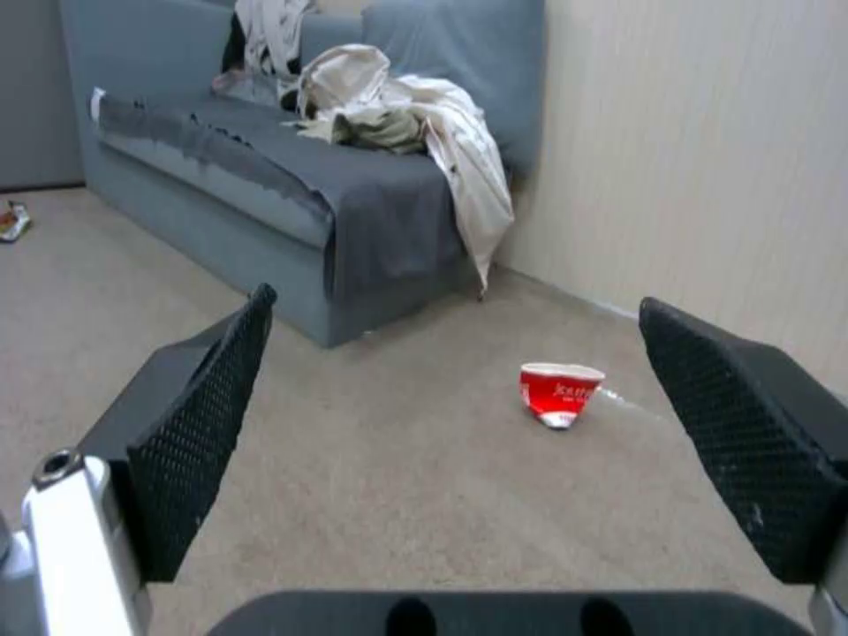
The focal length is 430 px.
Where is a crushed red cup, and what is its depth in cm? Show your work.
Position in the image: (557, 391)
Edge pixels: (522, 394), (590, 398)
Size in pixels = √((590 - 522)² + (398 - 394)²) = 68 px
Real size ≈ 12.4 cm
Depth = focal length · real size / size in pixels = 430 · 12.4 / 68 = 78.4 cm
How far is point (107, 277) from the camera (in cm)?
108.1
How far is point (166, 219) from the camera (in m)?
1.260
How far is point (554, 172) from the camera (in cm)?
127.6
